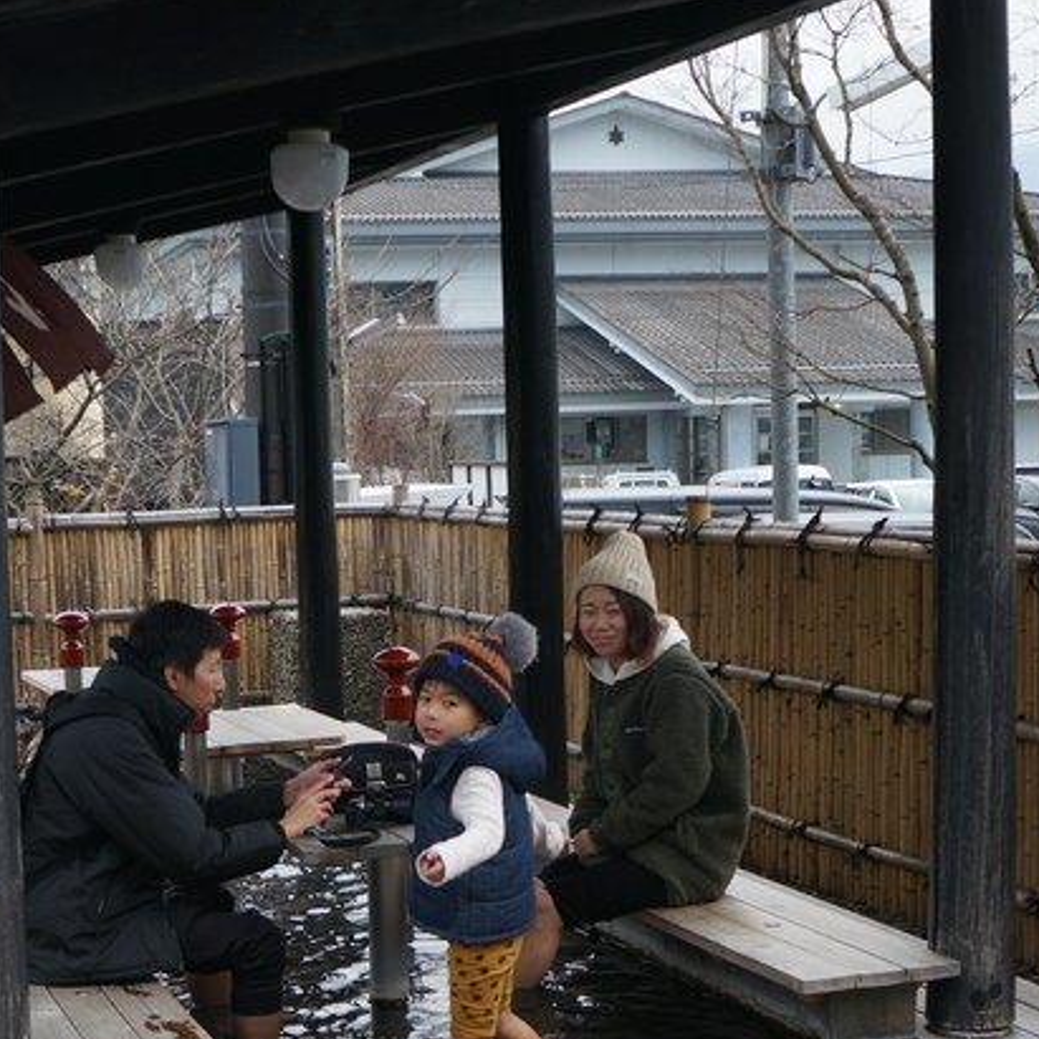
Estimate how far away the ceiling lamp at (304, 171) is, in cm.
720.7
